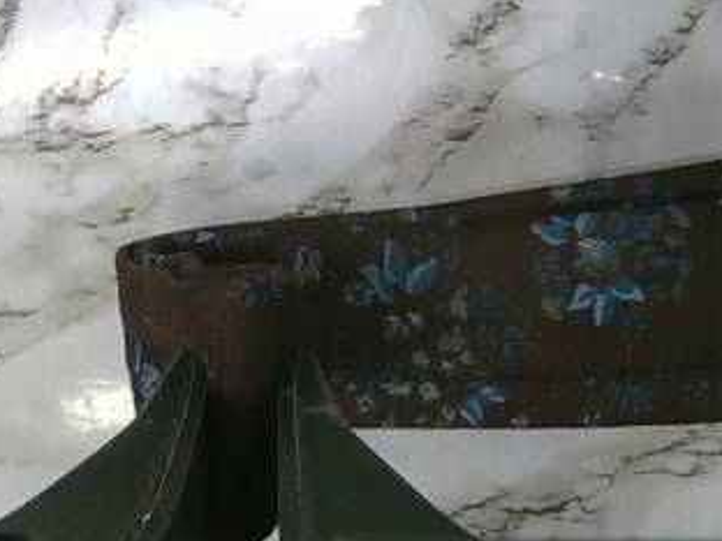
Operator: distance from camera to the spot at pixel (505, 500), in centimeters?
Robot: 19.9 cm
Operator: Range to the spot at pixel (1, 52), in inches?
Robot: 7.4 in
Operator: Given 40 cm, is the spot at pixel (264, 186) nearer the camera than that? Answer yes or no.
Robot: yes
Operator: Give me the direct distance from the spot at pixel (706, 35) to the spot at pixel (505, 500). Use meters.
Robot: 0.103 m
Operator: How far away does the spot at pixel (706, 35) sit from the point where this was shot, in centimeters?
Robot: 17.8 cm
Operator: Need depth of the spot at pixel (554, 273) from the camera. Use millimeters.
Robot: 176 mm
